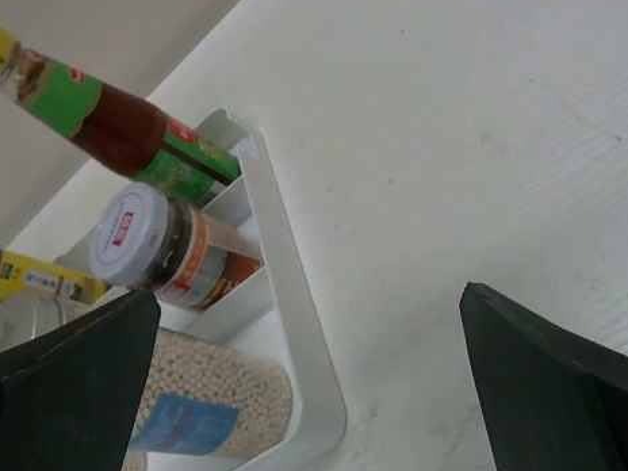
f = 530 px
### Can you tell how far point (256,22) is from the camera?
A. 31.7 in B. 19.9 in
B. 19.9 in

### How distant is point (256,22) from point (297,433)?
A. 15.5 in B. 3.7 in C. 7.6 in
A. 15.5 in

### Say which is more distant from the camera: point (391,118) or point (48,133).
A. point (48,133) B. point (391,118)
A. point (48,133)

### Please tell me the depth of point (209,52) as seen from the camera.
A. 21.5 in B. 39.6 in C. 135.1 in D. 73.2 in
A. 21.5 in

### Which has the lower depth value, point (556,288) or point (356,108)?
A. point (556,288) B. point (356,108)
A. point (556,288)

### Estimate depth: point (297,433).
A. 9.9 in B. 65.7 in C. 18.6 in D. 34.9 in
A. 9.9 in

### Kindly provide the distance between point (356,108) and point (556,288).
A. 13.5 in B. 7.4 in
B. 7.4 in

